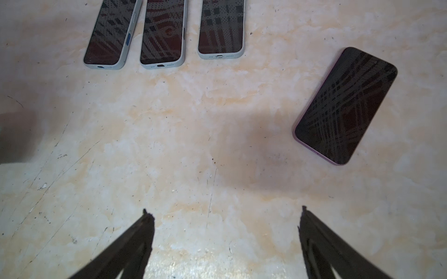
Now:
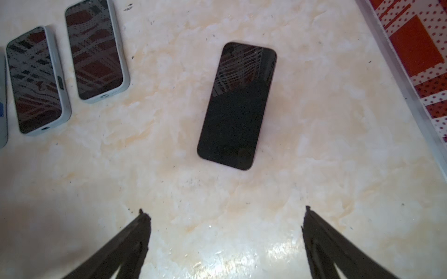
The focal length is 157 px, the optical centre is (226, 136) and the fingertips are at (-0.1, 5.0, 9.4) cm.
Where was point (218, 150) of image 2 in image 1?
[314, 138]
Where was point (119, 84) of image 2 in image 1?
[235, 51]
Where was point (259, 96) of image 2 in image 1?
[369, 104]
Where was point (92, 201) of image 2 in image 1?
[181, 140]
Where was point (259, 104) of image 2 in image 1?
[367, 111]
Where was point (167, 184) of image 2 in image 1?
[254, 150]
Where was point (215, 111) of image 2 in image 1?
[319, 102]
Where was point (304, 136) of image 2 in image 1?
[406, 155]
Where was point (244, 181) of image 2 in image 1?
[332, 175]
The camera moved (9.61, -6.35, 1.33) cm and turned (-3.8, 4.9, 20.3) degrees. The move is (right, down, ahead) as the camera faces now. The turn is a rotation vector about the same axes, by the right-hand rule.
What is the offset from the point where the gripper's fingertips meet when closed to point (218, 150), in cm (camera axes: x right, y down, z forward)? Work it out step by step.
In image 1: (314, 138)
Lens distortion: small
With the camera's turn undone = (314, 138) rotated by (3.8, -4.9, -20.3) degrees = (292, 101)
Parallax in x = 292 - 218 = 74 px
Pixels from centre = 292 - 226 = 66 px
Depth = (focal length · move right - pixels from centre · move ahead) / parallax = (157 · 9.61 - 66 · 1.33) / 74 = (1508.77 - 87.78) / 74 = 1420.99 / 74 = 19.2 cm
Right of the camera = (x - centre x) · depth / focal length = (218 - 226) · 19.2 / 157 = -1.0 cm
Down from the camera = (y - centre y) · depth / focal length = (150 - 136) · 19.2 / 157 = 1.7 cm
Offset = (right, down, depth) - fingertips = (-1.0, 1.7, 19.2) - (-0.1, 5.0, 9.4) = (-0.9, -3.3, 9.8) cm
Between the fingers? no
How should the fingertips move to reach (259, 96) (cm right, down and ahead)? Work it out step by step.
In image 1: (369, 104)
Lens distortion: small
With the camera's turn undone = (369, 104) rotated by (3.8, -4.9, -20.3) degrees = (329, 52)
Parallax in x = 329 - 259 = 70 px
Pixels from centre = 329 - 226 = 103 px
Depth = (focal length · move right - pixels from centre · move ahead) / parallax = (157 · 9.61 - 103 · 1.33) / 70 = (1508.77 - 136.99) / 70 = 1371.78 / 70 = 19.6 cm
Right of the camera ≈ 4.2 cm
Down from the camera ≈ -4.6 cm
Offset = (right, down, depth) - fingertips = (4.2, -4.6, 19.6) - (-0.1, 5.0, 9.4) = (4.3, -9.6, 10.2) cm
Between the fingers? no
